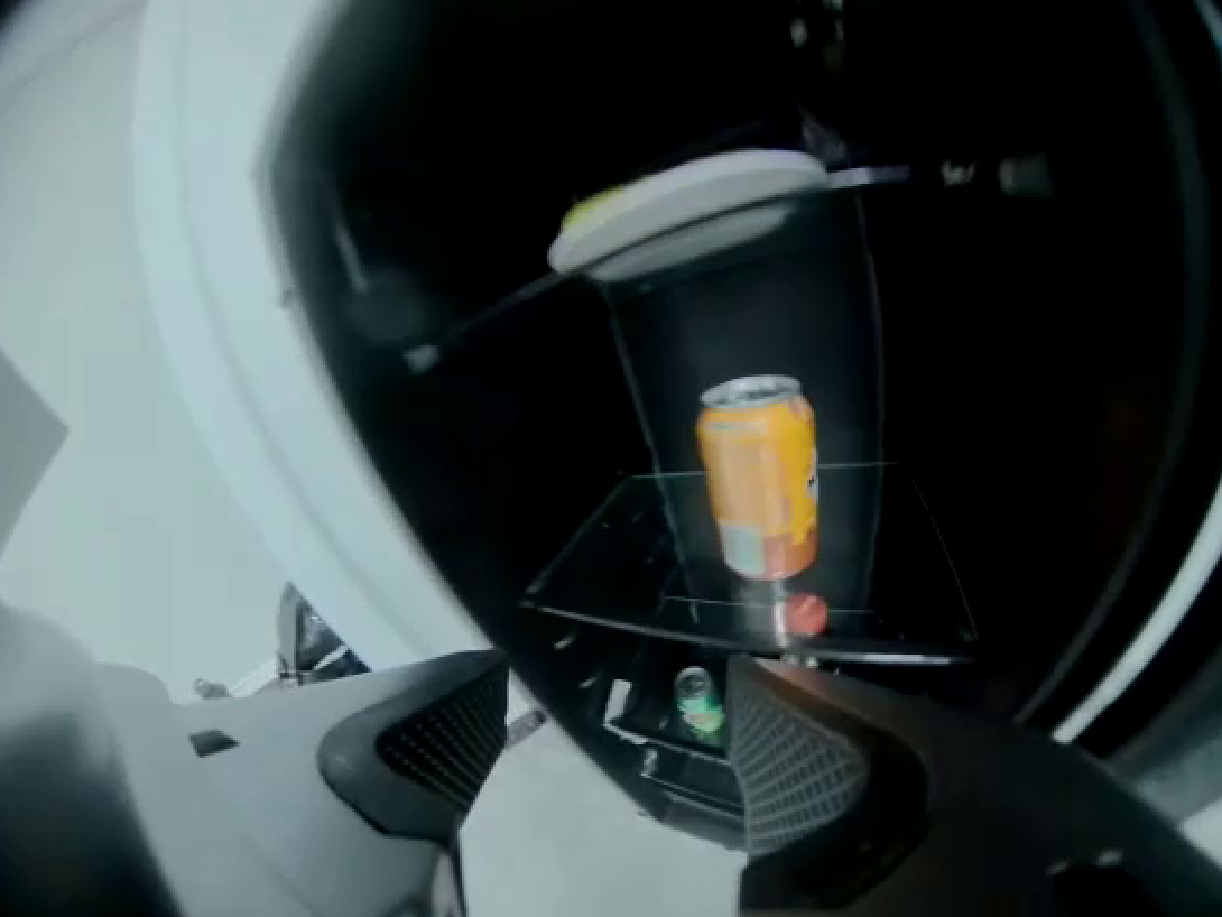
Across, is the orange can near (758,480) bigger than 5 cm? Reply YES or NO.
YES
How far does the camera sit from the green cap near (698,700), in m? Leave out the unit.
0.444
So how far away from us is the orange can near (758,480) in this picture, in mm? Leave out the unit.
178
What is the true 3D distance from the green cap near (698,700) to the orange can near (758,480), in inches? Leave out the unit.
16.1
